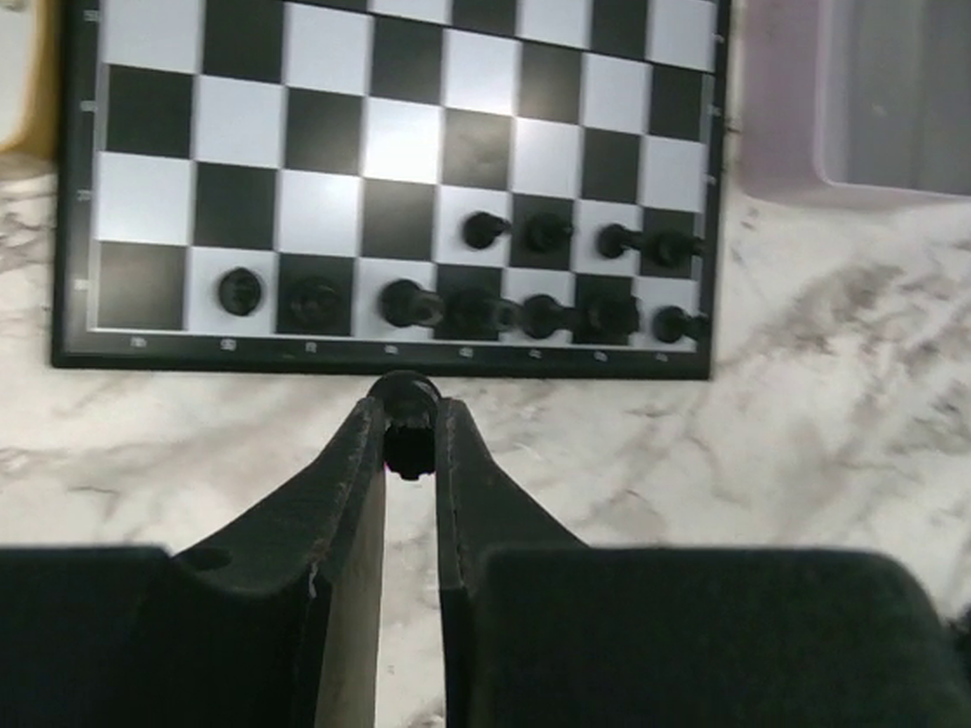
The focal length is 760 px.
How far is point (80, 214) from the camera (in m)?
0.266
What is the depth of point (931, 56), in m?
0.395
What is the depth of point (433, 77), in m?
0.303
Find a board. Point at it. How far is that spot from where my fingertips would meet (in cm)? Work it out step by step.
Where the fingertips would meet: pixel (413, 415), depth ≈ 14.9 cm
Board: pixel (395, 80), depth ≈ 29.8 cm
Forward = object depth - fingertip depth = 29.8 - 14.9 = 14.9 cm
Right of the fingertips ≈ -1.4 cm
Down from the fingertips ≈ -11.4 cm
Total distance = √(forward² + right² + down²) = √(14.9² + (-1.4)² + (-11.4)²) = 18.8 cm
